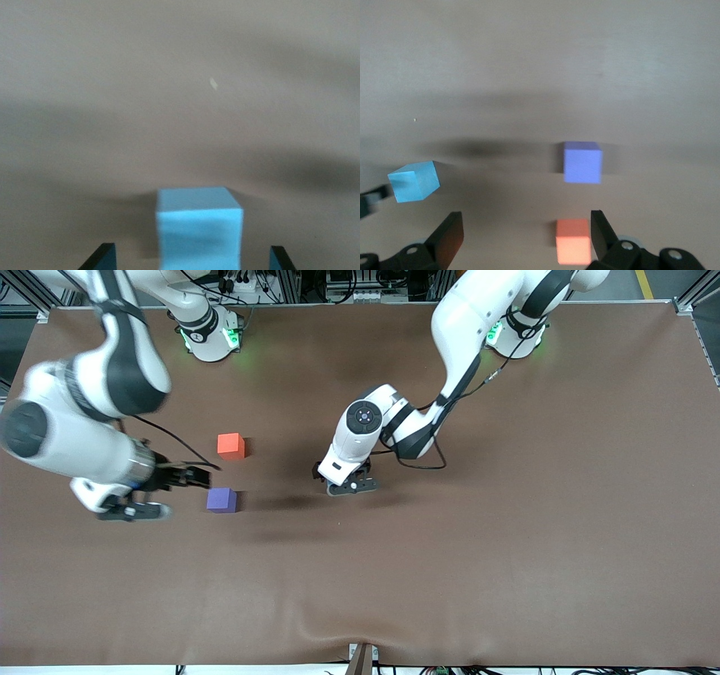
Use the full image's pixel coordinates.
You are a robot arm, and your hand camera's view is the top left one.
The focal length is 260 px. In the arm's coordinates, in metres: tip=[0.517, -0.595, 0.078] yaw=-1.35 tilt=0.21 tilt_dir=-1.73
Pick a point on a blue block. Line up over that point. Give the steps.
Blue block: pixel (199, 237)
Spot straight below the gripper: (189, 247)
Gap right in the image: about 0.007 m
Gap up in the image: about 0.007 m
Image right, in the arm's axes = (cos(yaw), sin(yaw)) = (cos(-1.35), sin(-1.35)) = (0.219, -0.976)
Image up, in the arm's axes = (-sin(yaw), cos(yaw)) = (0.976, 0.219)
Move = gap right * image right + gap up * image up = 0.007 * (0.219, -0.976) + 0.007 * (0.976, 0.219) = (0.008, -0.005) m
New position = tip + move = (0.517, -0.595) + (0.008, -0.005) = (0.525, -0.600) m
Distance to move = sqrt(0.008^2 + (-0.005)^2) = 0.009 m
Lined up before moving (within 0.02 m)? 0.009 < 0.02, so yes
